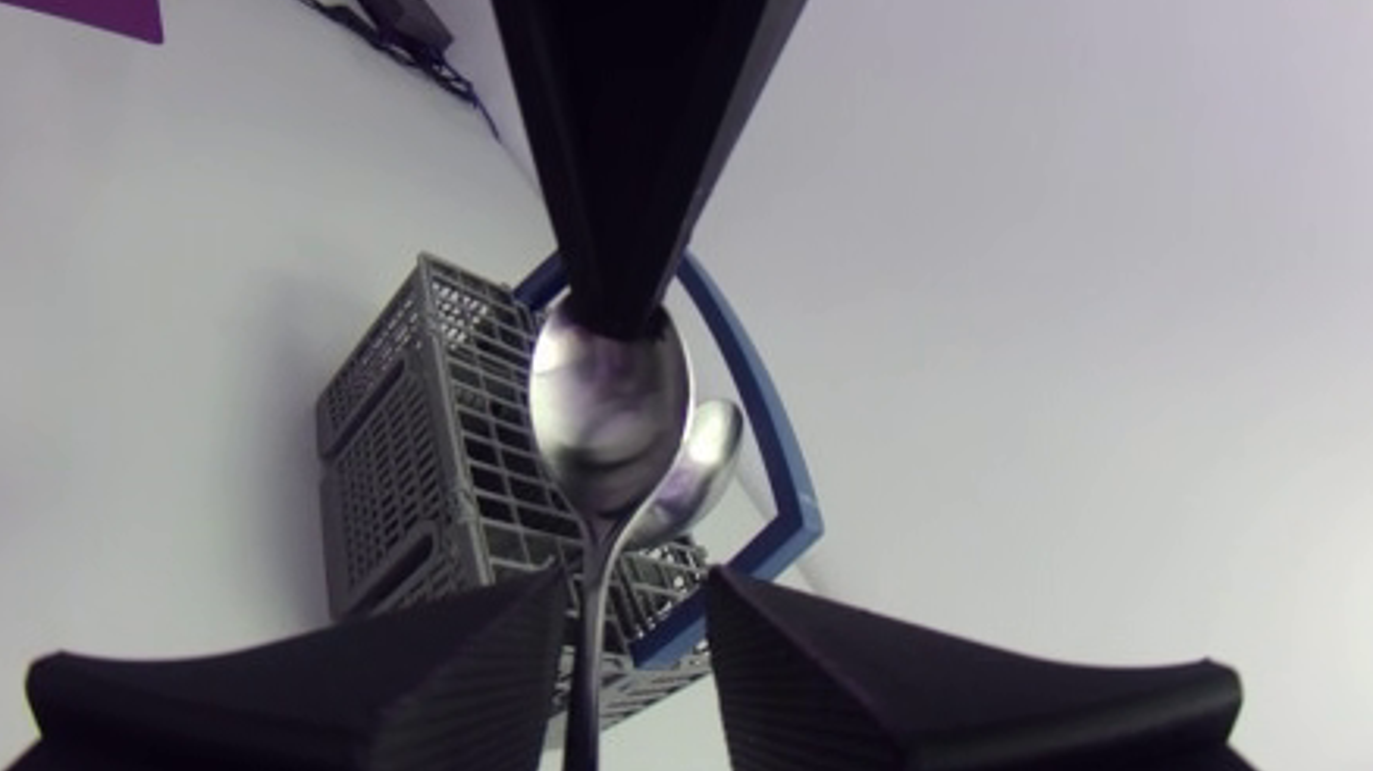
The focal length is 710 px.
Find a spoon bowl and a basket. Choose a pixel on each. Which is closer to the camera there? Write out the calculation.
Spoon bowl: pixel (606, 393), depth ≈ 11.9 cm
Basket: pixel (424, 405), depth ≈ 30.2 cm
Comparison: 11.9 < 30.2
Closer: spoon bowl
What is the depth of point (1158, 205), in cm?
60.0
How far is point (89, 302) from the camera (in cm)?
29.4
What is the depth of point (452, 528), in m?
0.258
